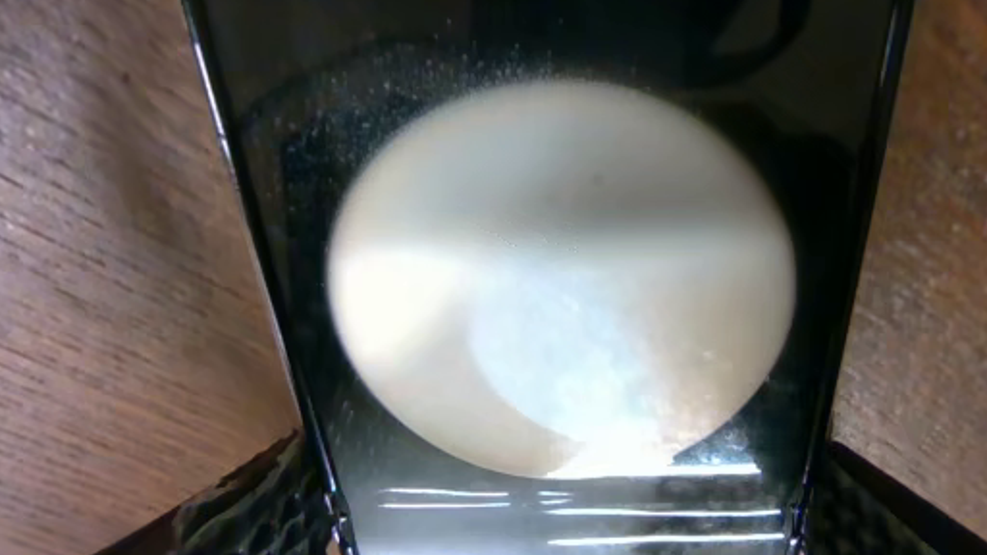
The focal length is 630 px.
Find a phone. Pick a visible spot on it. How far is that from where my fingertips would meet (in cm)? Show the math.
Where the fingertips would meet: pixel (573, 472), depth ~ 9.5 cm
Phone: pixel (371, 8), depth ~ 6.4 cm
Forward = object depth - fingertip depth = 6.4 - 9.5 = -3.1 cm
Right of the fingertips ~ -2.0 cm
Down from the fingertips ~ -5.9 cm
Total distance = sqrt(forward**2 + right**2 + down**2) = sqrt((-3.1)**2 + (-2.0)**2 + (-5.9)**2) = 7.0 cm
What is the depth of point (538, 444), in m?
0.083
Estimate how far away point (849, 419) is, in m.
0.094
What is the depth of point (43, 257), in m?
0.081
